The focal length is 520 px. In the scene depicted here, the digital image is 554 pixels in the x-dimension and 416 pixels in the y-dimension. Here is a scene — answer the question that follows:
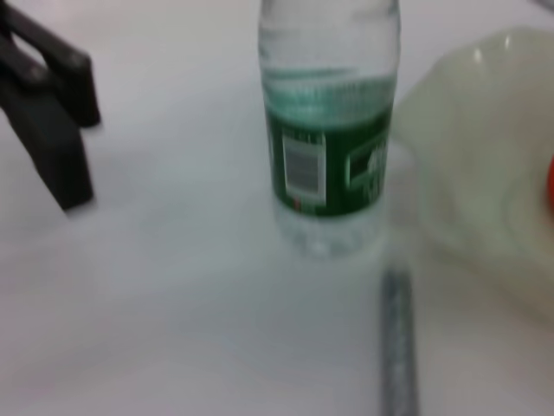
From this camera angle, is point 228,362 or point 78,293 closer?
point 228,362

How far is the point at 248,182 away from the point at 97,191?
0.092m

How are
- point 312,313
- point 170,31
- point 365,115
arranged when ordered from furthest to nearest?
point 170,31 > point 312,313 > point 365,115

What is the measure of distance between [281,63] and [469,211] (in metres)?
0.142

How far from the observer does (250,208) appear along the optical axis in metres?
0.305

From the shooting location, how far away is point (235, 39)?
45.2 cm

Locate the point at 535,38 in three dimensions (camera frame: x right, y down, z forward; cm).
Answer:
(14.9, -10.1, 31.3)

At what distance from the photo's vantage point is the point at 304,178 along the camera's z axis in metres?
0.241

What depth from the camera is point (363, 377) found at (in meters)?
0.228

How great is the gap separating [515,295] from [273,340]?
118mm

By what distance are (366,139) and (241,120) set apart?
6.20 inches

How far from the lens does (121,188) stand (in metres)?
0.323

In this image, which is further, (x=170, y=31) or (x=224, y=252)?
(x=170, y=31)

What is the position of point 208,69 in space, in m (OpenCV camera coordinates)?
(-0.059, -0.111, 0.419)

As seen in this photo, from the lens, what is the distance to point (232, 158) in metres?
0.339

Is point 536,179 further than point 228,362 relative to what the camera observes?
Yes

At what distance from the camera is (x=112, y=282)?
0.893ft

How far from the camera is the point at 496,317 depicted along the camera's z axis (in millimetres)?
246

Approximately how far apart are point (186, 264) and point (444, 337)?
133mm

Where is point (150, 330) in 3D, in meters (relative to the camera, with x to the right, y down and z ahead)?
(-0.063, 0.058, 0.251)

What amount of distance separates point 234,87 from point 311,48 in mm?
203

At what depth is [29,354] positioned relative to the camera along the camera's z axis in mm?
245

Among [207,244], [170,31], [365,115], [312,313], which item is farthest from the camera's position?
[170,31]
